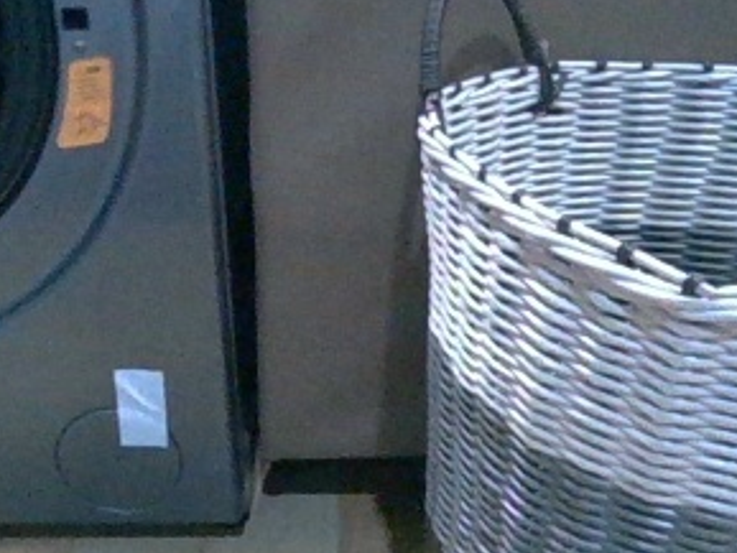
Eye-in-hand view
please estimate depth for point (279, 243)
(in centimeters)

About 81.4 centimeters.

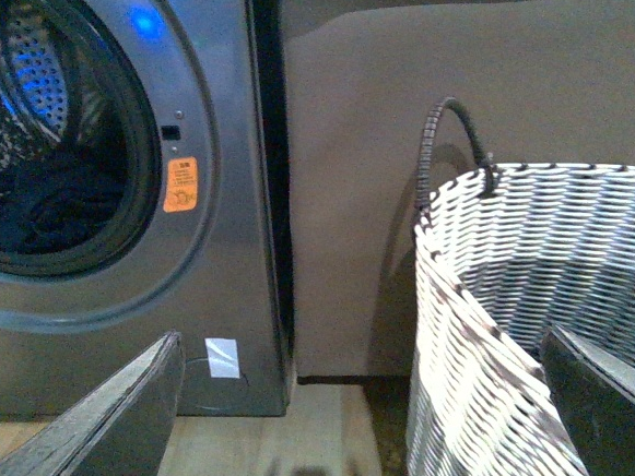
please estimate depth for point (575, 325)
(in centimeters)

About 47.6 centimeters.

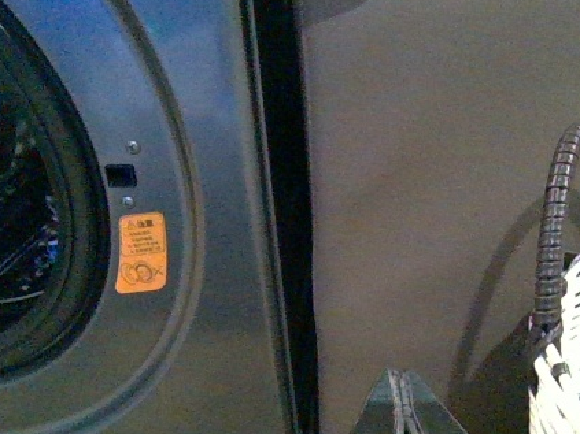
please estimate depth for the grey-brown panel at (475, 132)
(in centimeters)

About 33.2 centimeters.

